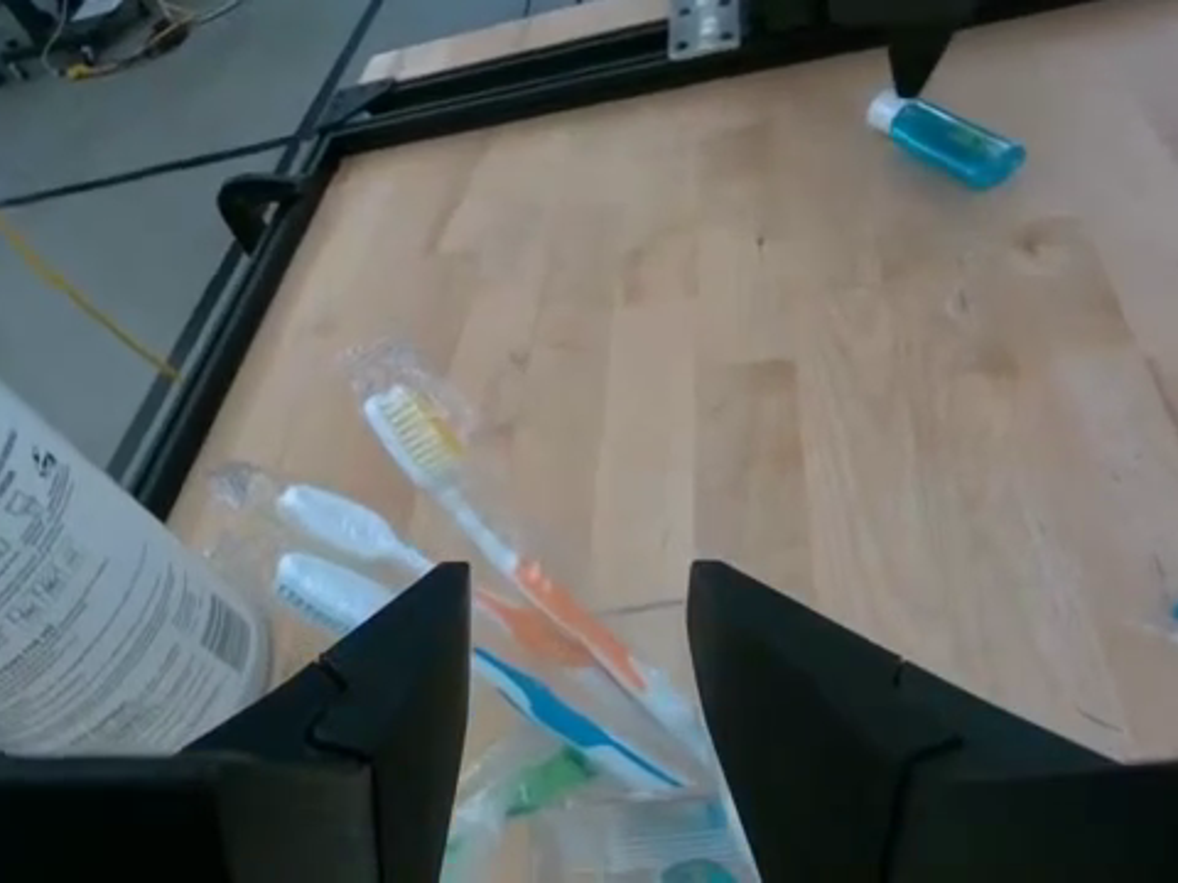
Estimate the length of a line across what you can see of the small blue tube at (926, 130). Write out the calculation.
True span ≈ 8.9 cm
Edge pixels: (871, 103), (1011, 173)
Span in pixels = √((1011 - 871)² + (173 - 103)²) = 157 px
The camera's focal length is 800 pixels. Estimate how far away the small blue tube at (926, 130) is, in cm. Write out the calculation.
Depth = focal length × true span / span in pixels = 800 × 8.9 / 157 = 45.4 cm
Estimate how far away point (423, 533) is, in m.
0.39
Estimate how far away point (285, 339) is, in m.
0.53
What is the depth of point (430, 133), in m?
0.64
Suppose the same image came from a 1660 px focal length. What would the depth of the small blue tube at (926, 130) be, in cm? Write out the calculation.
Depth = focal length × true span / span in pixels = 1660 × 8.9 / 157 = 94.1 cm
